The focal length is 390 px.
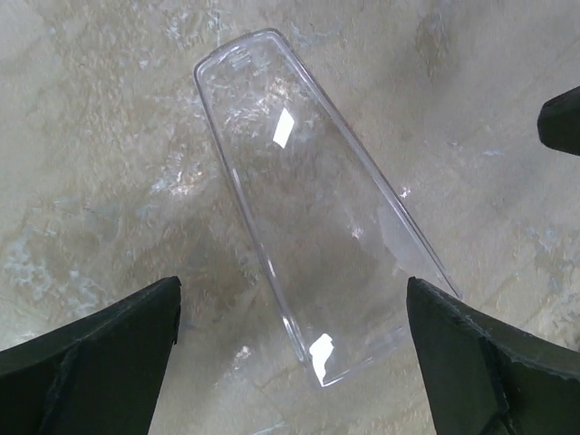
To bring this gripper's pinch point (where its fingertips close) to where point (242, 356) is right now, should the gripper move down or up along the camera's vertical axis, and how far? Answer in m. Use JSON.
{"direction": "down", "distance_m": 0.035}

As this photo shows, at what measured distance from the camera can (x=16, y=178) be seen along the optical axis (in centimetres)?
14.8

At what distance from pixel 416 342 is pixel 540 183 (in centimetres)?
11.0

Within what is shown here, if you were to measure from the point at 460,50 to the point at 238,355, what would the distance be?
165 millimetres

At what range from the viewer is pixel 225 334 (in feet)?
0.555

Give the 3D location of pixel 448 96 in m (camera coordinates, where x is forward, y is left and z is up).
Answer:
(0.168, -0.070, 0.053)

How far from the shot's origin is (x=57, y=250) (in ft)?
0.506

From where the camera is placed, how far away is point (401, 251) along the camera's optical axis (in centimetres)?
17.5

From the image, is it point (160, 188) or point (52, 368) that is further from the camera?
point (160, 188)

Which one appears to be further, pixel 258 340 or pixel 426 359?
pixel 258 340

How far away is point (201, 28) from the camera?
0.150 meters

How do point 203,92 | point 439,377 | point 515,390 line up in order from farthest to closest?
point 203,92 → point 439,377 → point 515,390

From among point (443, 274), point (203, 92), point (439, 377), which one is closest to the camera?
point (439, 377)

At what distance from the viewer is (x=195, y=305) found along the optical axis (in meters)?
0.165

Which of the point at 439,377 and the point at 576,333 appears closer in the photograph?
the point at 439,377

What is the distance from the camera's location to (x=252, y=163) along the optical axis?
16.0 cm

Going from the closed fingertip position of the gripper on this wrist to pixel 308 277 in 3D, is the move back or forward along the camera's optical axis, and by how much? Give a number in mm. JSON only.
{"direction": "forward", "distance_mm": 22}

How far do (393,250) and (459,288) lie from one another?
0.132 feet

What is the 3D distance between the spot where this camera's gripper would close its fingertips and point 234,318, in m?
0.037

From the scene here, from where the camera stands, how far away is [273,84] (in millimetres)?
157

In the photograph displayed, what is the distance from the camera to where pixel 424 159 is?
170 mm

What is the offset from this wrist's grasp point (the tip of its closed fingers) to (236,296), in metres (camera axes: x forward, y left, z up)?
(0.019, 0.024, -0.008)

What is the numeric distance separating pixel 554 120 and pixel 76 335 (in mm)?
122

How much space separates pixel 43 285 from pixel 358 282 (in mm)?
128

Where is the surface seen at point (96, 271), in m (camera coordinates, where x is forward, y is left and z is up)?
(0.157, 0.076, -0.021)

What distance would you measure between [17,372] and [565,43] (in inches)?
9.04

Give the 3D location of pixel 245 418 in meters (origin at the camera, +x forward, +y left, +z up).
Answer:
(0.176, 0.020, -0.091)
